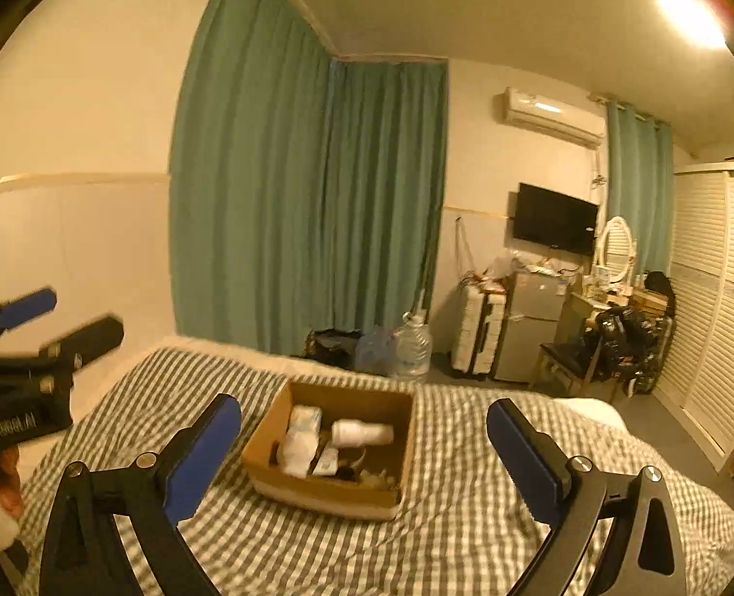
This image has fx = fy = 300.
Q: distance between the surface at (259, 412) and the surface at (163, 112)? [centimeters] 92.3
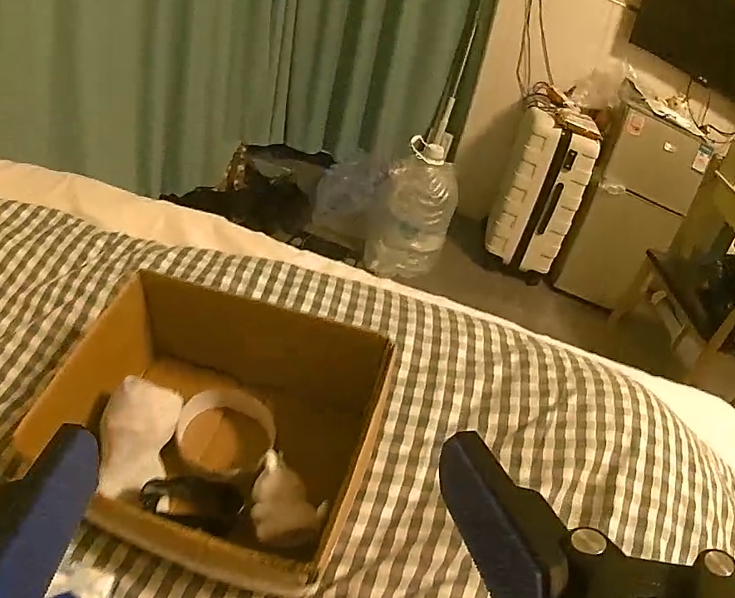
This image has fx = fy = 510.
Q: distance between the surface at (149, 117) and the surface at (528, 292)? [centimeters] 145.9
